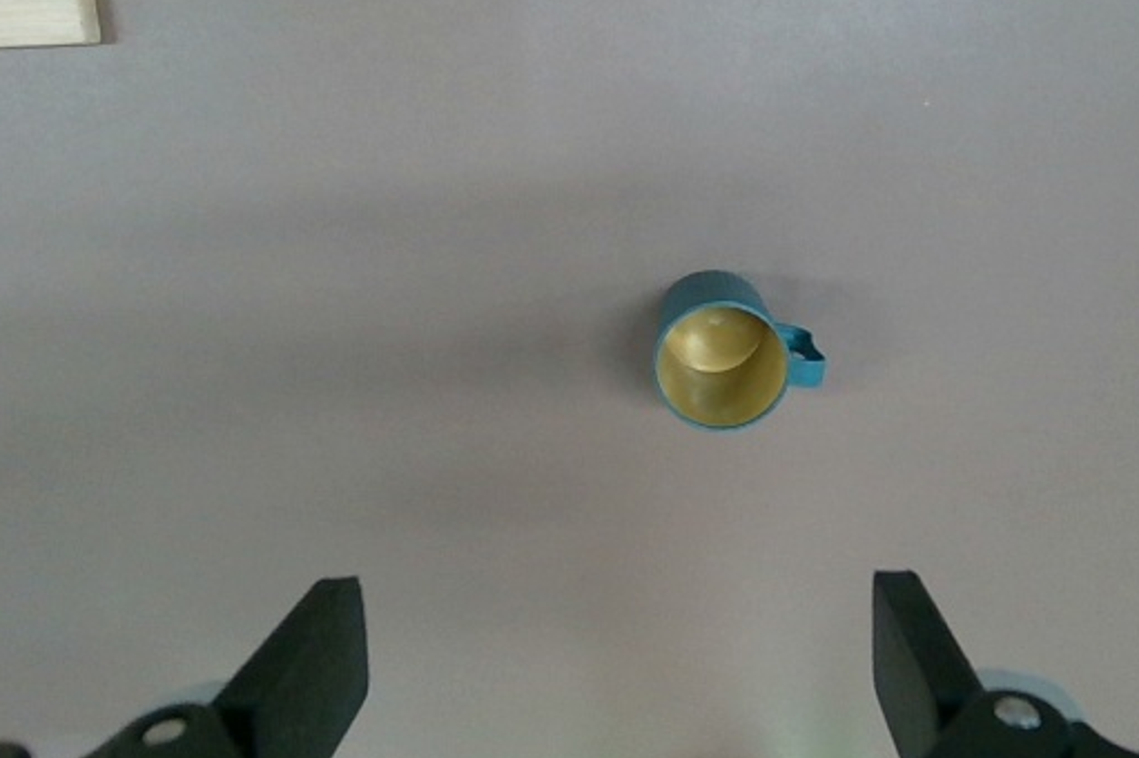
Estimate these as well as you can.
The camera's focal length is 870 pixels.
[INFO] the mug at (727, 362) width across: 9 cm.
